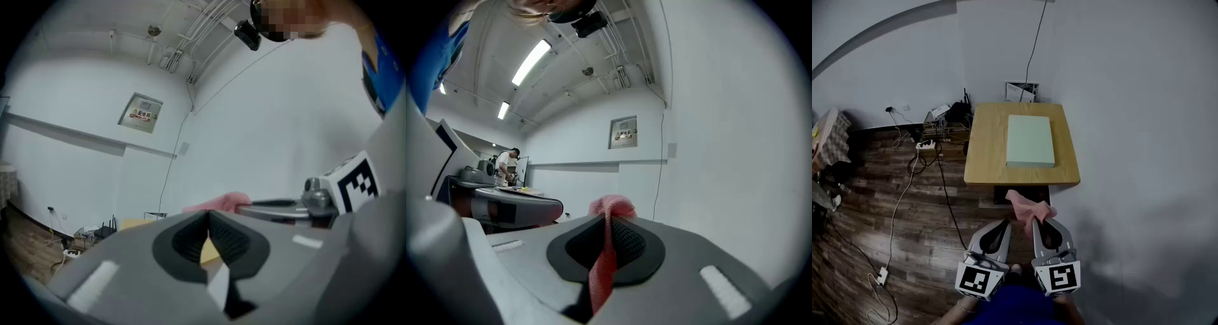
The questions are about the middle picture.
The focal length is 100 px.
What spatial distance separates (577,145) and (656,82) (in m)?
1.907

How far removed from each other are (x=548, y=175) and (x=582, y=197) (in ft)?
4.386

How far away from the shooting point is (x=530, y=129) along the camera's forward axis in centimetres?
327.9

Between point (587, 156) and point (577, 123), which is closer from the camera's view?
point (587, 156)

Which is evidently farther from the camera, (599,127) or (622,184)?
(599,127)

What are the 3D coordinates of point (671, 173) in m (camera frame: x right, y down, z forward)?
(0.749, 0.107, 1.045)

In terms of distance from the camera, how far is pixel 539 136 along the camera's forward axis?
2797 mm

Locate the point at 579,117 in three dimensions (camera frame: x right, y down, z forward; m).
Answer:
(-0.669, -1.057, 1.966)

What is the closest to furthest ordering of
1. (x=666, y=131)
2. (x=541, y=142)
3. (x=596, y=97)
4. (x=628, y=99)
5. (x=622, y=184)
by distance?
(x=666, y=131) < (x=622, y=184) < (x=628, y=99) < (x=596, y=97) < (x=541, y=142)

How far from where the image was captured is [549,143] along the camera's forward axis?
2.361m

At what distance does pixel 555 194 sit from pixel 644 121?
2411 mm

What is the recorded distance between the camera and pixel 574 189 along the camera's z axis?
1837 millimetres

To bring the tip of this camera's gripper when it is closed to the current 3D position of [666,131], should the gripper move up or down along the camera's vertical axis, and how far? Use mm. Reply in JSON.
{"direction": "up", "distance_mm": 476}

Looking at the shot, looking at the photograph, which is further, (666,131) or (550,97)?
(550,97)

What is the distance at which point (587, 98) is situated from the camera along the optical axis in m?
2.004

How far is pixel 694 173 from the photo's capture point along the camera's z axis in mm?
539

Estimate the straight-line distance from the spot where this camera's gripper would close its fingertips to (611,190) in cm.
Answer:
144.0

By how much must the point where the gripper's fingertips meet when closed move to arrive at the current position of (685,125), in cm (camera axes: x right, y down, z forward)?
(64.7, -38.3, 54.8)

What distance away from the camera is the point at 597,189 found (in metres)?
1.611

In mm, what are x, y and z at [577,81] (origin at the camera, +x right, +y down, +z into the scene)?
(-678, -1794, 1600)

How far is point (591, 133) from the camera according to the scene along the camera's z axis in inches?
67.38

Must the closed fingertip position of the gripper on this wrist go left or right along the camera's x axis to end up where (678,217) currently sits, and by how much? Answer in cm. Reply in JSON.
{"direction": "right", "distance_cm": 71.7}

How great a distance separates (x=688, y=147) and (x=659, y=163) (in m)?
0.538

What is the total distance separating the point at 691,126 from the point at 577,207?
2028 millimetres

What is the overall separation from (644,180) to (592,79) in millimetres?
1977

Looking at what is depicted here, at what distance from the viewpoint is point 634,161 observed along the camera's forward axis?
1310 mm

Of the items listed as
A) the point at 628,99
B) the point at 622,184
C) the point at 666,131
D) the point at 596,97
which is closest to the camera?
the point at 666,131
